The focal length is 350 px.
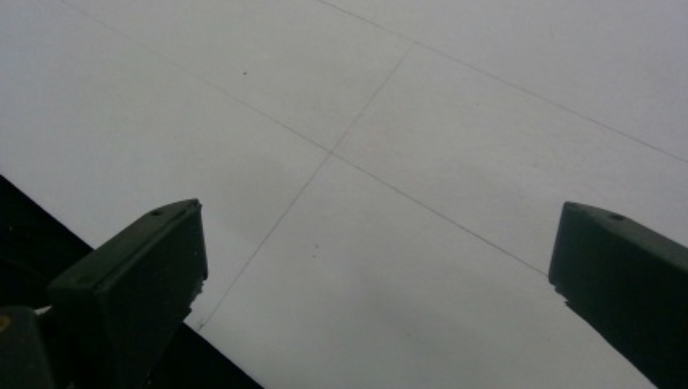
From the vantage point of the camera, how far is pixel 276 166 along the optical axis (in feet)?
0.63

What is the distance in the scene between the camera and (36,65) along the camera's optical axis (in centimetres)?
22.7

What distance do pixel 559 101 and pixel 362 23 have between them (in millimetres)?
128

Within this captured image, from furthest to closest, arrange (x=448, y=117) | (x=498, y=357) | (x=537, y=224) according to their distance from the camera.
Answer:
1. (x=448, y=117)
2. (x=537, y=224)
3. (x=498, y=357)

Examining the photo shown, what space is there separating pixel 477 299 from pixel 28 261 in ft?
0.73

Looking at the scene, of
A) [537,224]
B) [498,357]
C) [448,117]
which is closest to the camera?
[498,357]

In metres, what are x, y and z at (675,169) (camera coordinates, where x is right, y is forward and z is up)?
(0.172, 0.181, 0.013)

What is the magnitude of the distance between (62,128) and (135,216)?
0.08 metres

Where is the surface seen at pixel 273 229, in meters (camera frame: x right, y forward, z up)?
(-0.036, 0.180, -0.018)

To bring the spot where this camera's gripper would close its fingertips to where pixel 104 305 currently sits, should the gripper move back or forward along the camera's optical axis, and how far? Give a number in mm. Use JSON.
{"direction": "back", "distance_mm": 58}

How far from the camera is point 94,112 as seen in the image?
21.2 cm

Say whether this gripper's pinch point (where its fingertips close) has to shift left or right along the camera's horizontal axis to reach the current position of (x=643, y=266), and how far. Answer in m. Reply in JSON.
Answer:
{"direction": "right", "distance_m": 0.048}

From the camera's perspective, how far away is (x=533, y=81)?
20.6cm

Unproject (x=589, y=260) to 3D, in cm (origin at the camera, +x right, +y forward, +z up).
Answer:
(5.6, 7.9, -1.5)

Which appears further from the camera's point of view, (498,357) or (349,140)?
(349,140)

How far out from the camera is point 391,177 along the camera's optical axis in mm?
188

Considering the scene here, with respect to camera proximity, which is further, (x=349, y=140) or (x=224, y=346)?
(x=349, y=140)

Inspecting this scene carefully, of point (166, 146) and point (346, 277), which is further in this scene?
point (166, 146)

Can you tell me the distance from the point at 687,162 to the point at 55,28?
0.39m

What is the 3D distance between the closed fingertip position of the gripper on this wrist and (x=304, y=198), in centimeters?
7.9

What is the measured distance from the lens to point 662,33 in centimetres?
21.4

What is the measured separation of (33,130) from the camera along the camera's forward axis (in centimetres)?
20.9

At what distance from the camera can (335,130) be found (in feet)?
0.66

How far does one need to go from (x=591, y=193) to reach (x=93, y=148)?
10.79 inches

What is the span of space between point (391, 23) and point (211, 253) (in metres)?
0.18

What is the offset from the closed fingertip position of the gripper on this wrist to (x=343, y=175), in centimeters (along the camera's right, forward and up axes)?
(-0.9, 7.7, 1.6)

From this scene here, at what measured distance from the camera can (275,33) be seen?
0.23 m
